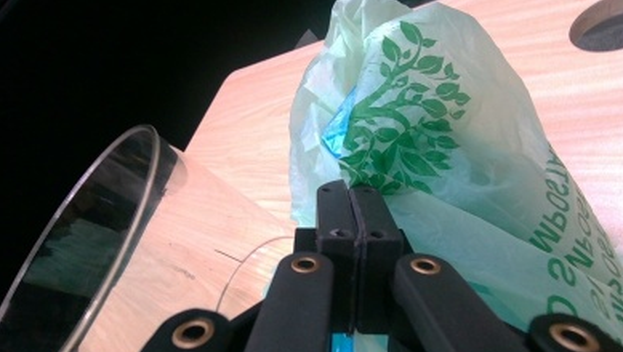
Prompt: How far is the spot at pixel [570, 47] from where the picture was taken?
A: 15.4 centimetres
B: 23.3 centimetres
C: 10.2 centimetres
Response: B

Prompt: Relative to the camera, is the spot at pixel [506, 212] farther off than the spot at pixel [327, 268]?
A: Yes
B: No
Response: A

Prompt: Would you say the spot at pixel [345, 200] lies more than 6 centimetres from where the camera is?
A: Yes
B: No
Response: A

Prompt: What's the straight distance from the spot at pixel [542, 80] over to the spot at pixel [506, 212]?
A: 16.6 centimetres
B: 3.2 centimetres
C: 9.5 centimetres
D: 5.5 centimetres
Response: A

